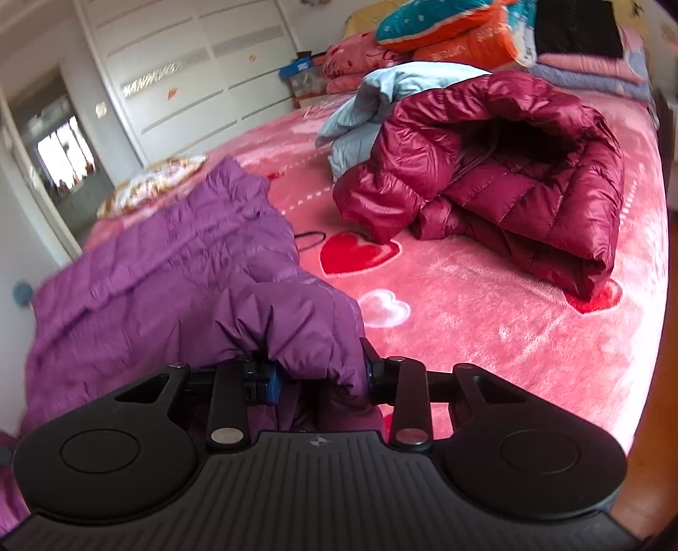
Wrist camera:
Input: Note to self: check how much farther the spot at column 382, row 216 is from the camera than the spot at column 402, row 424.
Output: About 23.1cm.
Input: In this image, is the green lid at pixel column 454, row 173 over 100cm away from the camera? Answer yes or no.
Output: Not visible.
Input: Where in the image do you see a white wardrobe, and how far from the camera (in cm)?
Output: column 190, row 76, 183.3cm
